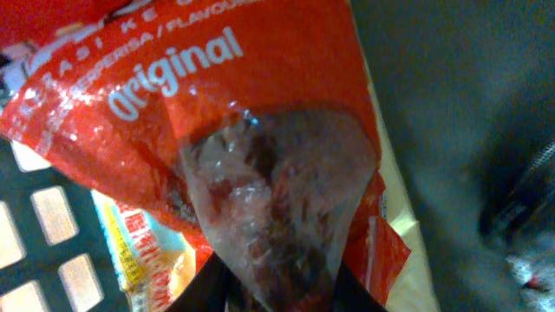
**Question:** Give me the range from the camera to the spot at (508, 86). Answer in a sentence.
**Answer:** The camera is separated from the spot at (508, 86) by 11.0cm.

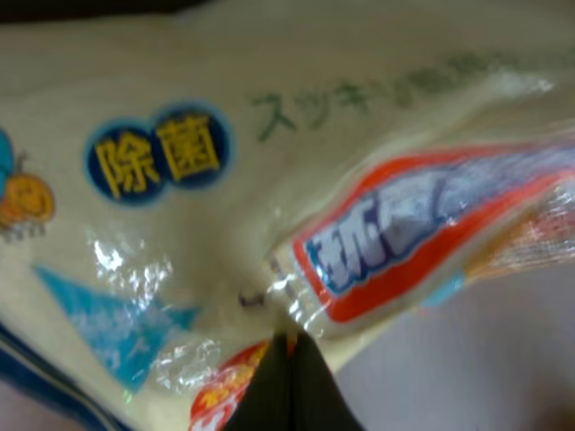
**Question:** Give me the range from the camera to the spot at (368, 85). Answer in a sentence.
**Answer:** The camera is separated from the spot at (368, 85) by 11.6cm.

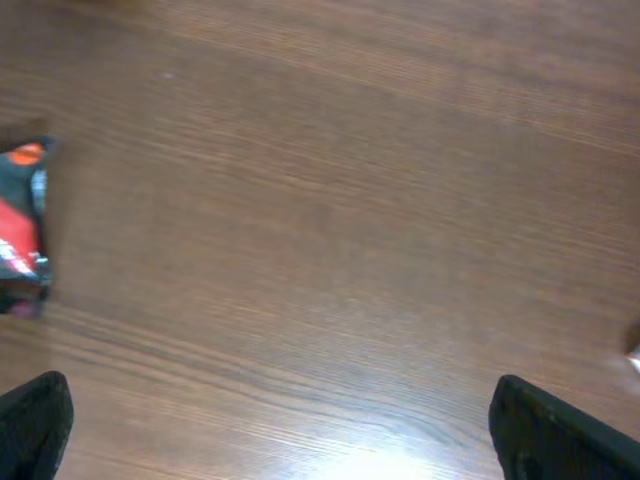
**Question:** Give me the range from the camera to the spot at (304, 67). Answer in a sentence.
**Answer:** The camera is separated from the spot at (304, 67) by 36.3cm.

